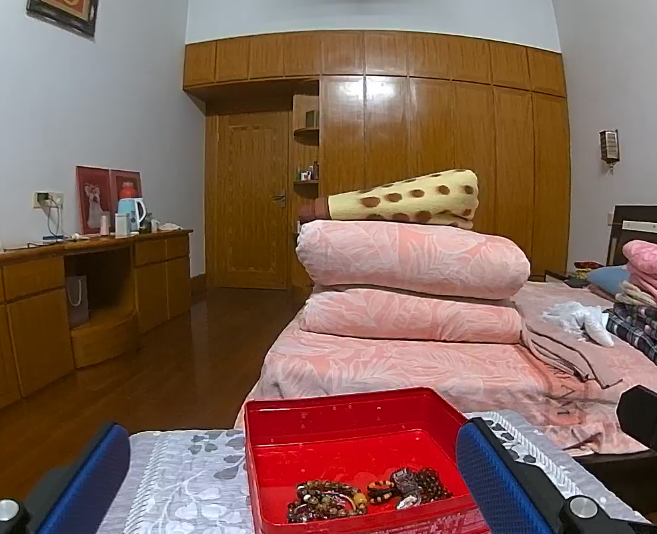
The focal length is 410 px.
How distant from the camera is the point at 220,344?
2335 mm

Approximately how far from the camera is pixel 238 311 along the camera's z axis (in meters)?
3.124

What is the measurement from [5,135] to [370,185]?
2.749 metres

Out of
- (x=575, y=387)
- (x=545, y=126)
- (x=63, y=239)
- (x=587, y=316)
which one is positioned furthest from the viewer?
(x=545, y=126)

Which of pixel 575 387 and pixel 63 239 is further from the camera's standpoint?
pixel 63 239

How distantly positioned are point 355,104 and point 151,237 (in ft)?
6.793

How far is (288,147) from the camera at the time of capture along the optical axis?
3909 millimetres

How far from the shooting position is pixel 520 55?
314.7 centimetres

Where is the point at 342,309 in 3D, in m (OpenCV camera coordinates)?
(0.038, 0.113, 1.098)

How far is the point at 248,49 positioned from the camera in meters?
3.408

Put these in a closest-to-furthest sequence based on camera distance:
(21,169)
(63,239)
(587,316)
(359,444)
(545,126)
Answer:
(359,444) → (587,316) → (21,169) → (63,239) → (545,126)

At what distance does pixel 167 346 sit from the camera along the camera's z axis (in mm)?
2219

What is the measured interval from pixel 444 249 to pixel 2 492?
58.33 inches

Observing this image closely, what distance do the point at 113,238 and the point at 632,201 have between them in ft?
10.867

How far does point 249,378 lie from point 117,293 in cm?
98.6

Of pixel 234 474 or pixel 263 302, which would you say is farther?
pixel 263 302

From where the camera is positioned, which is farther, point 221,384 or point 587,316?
point 221,384

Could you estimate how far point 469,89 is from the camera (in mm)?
3244

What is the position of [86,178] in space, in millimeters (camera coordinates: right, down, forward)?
(-1552, -612, 2294)

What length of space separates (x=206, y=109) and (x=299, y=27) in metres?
1.341

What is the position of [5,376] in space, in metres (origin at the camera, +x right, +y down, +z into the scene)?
(-1.263, 0.403, 1.195)

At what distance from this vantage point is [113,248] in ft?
6.383

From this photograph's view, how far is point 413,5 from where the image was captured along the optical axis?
10.577 ft
